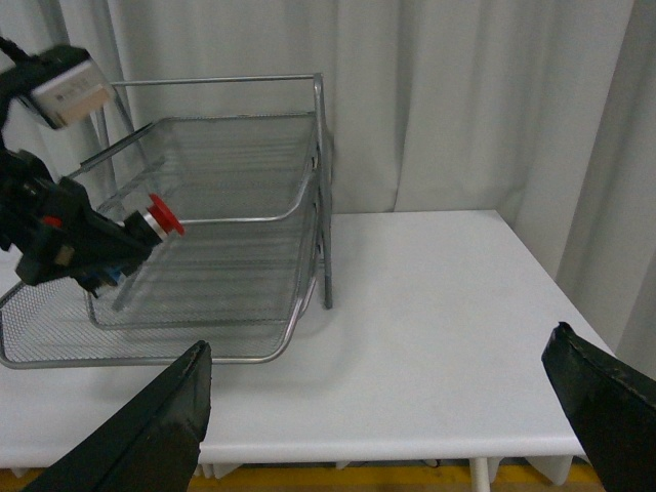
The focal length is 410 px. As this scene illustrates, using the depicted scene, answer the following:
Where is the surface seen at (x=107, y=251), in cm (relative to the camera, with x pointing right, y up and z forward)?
(-15.4, -0.1, 28.2)

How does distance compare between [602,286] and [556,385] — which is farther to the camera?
[602,286]

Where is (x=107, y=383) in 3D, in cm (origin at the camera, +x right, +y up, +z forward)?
(-23.5, -14.1, 42.9)

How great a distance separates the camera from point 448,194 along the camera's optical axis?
0.743m

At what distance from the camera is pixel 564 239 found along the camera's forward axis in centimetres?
68.1

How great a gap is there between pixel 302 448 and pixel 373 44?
0.539m

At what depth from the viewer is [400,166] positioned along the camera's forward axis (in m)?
0.707

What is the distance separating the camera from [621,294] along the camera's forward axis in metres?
0.723

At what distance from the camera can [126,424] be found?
0.230 ft

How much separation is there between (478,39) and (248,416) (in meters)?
0.595

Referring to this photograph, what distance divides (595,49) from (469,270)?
0.349 metres

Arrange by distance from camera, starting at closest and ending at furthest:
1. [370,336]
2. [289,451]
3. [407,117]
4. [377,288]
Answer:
[289,451] < [370,336] < [377,288] < [407,117]

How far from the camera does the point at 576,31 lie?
1.858ft

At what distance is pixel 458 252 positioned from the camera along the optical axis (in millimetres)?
637

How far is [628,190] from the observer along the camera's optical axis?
2.240 ft

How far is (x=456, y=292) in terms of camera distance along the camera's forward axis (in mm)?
553

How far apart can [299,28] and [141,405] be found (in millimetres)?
614

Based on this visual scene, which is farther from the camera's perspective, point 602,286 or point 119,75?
point 602,286

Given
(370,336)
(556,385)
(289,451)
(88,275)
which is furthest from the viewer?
(370,336)

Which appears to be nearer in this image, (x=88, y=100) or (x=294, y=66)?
(x=88, y=100)

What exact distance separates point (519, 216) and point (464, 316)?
316 millimetres

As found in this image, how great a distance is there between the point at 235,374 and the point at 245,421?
0.062 metres

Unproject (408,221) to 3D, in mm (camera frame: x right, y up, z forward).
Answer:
(141, 51, 723)
